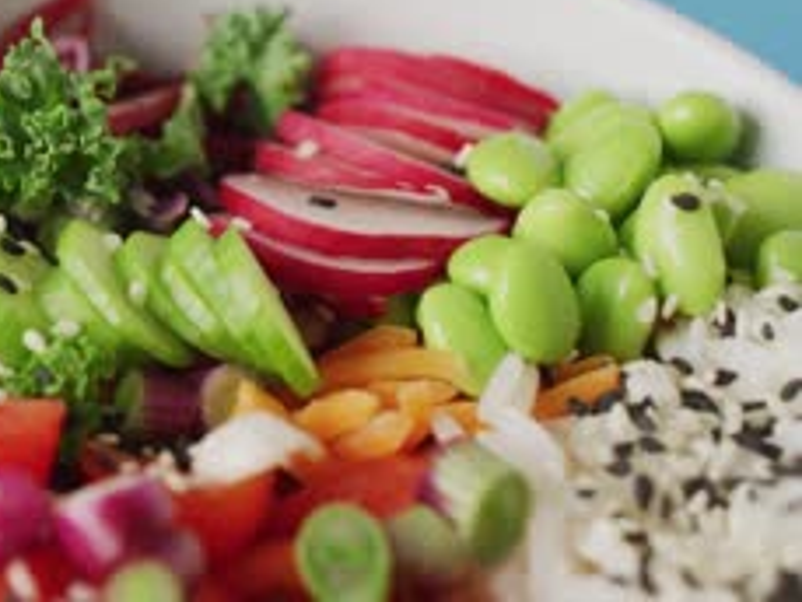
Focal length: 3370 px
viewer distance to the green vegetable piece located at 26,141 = 0.40 metres
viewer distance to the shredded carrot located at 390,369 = 0.39 metres
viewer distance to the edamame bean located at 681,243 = 0.39 metres
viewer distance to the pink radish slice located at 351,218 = 0.40 metres
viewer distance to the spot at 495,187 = 0.40 metres
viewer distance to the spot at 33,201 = 0.40 metres
